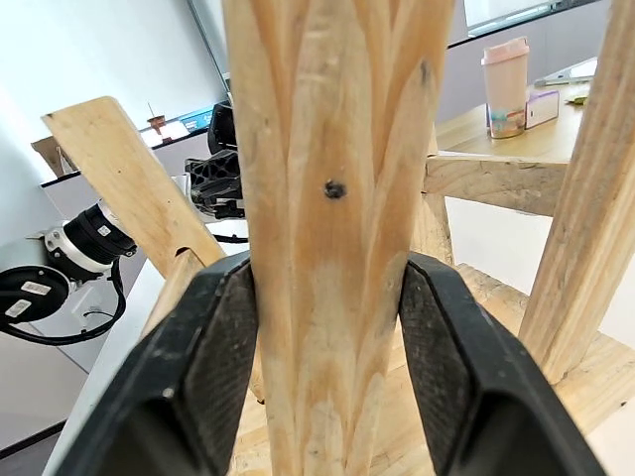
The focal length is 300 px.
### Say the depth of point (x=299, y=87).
6.3 centimeters

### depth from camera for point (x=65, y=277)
31.2 centimeters

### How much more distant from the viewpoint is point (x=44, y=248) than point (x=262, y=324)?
21.8 centimeters

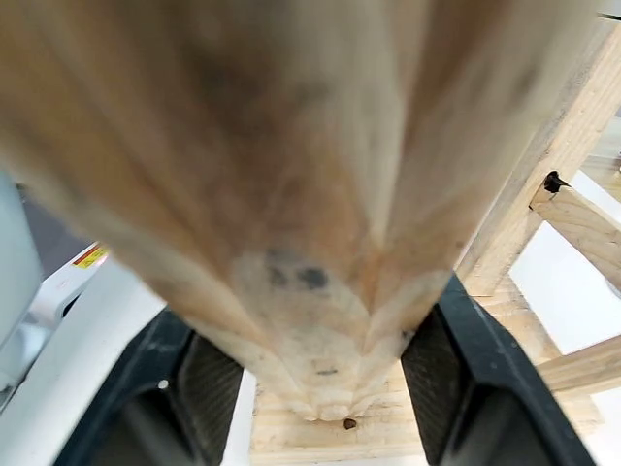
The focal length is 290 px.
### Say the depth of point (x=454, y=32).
3.1 centimeters

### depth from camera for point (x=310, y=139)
3.7 centimeters

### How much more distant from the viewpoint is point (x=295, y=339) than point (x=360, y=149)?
2.3 centimeters

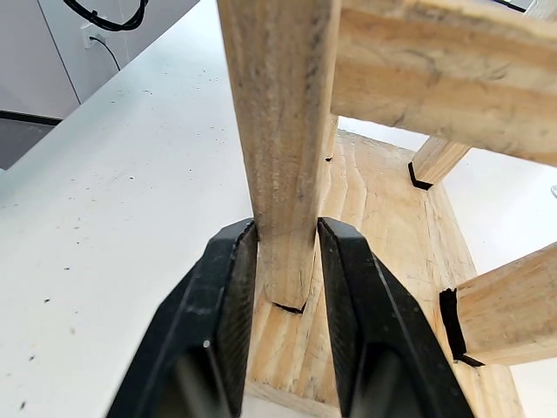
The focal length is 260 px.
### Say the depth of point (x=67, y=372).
11.5 centimeters

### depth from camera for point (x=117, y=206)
18.2 centimeters

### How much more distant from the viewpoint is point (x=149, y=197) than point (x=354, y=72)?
13.0 centimeters

